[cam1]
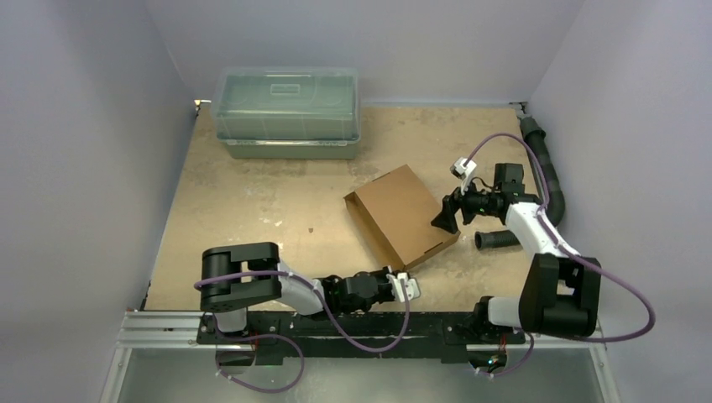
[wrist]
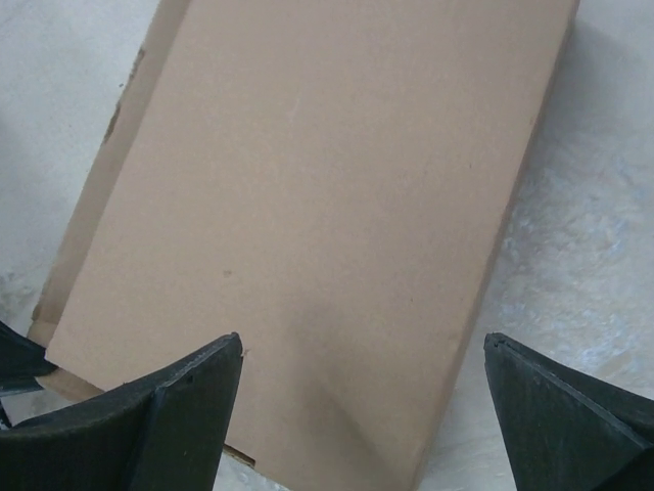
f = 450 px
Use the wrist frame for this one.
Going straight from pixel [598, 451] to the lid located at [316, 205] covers 139 millimetres.
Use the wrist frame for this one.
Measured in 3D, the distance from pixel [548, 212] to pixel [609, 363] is 78 millimetres.
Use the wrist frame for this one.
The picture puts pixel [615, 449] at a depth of 69 millimetres.
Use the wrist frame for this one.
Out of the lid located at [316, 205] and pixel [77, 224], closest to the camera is the lid located at [316, 205].
